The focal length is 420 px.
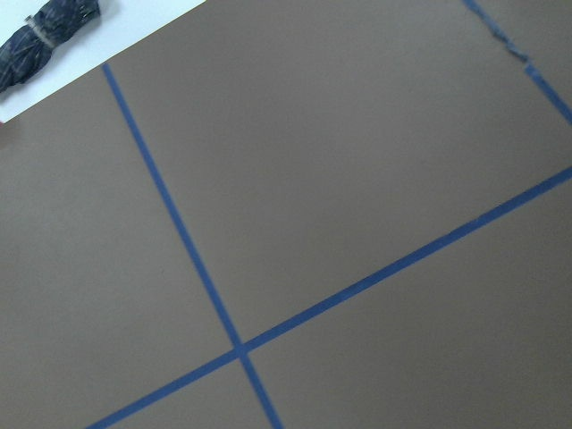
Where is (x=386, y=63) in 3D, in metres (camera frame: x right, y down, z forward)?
(0.109, -0.166, 0.452)

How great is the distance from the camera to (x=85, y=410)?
1.409 ft

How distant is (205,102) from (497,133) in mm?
316

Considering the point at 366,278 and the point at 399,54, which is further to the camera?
the point at 399,54

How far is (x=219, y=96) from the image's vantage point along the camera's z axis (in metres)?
0.48

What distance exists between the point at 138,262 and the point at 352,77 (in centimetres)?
30.9

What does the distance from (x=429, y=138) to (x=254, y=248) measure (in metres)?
0.21

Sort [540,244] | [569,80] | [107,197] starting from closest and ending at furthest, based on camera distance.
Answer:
[540,244], [569,80], [107,197]

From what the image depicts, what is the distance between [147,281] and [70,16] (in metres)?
0.47

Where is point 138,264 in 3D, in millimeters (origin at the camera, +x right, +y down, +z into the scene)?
(-161, 52, 454)

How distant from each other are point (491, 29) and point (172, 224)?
401mm

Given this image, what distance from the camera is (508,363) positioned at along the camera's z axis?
14.39 inches

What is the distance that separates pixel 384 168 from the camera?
0.43m

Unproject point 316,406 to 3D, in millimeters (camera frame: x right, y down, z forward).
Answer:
(28, 177, 389)

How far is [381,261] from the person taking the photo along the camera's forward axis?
1.334 ft

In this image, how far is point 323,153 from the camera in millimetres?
443

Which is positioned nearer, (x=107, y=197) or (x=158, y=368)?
(x=158, y=368)

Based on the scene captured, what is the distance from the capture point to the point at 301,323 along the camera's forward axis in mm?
408

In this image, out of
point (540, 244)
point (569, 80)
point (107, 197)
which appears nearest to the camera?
point (540, 244)

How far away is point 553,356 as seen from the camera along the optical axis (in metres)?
0.36

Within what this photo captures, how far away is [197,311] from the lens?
43.0 cm

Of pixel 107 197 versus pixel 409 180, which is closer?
pixel 409 180

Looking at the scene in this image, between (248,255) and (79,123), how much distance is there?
0.901ft
